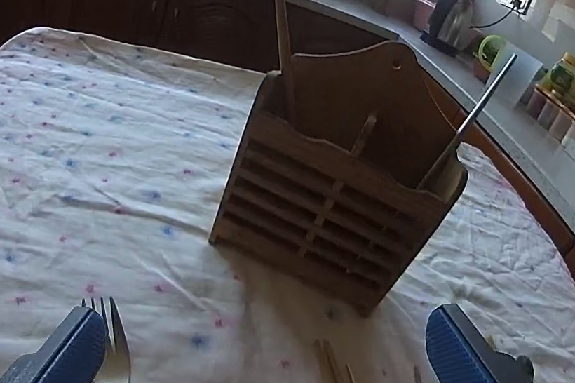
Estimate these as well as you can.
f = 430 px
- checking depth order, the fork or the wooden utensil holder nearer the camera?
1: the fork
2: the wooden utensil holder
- 1
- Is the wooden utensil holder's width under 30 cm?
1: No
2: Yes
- 2
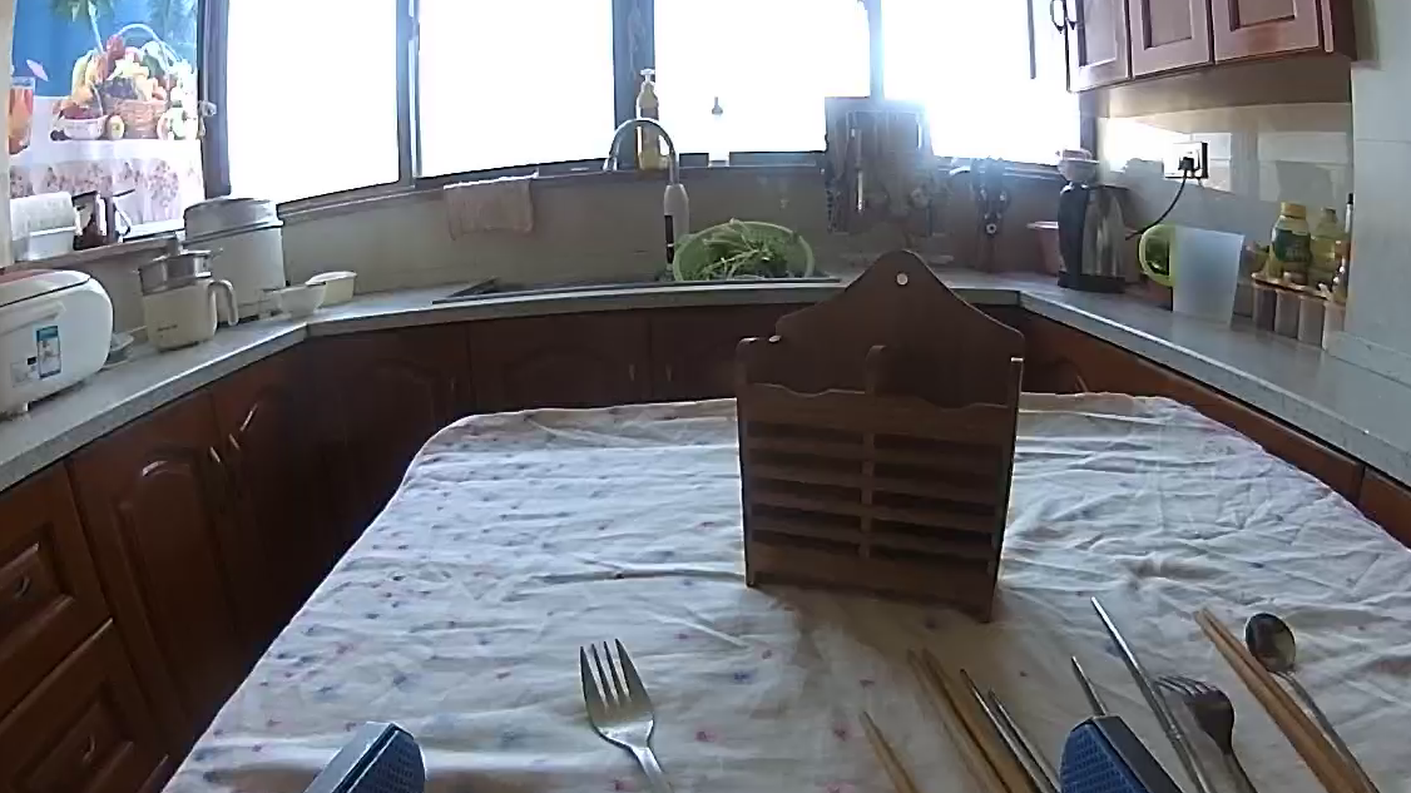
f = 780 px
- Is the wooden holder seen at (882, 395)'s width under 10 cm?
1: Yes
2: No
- 2
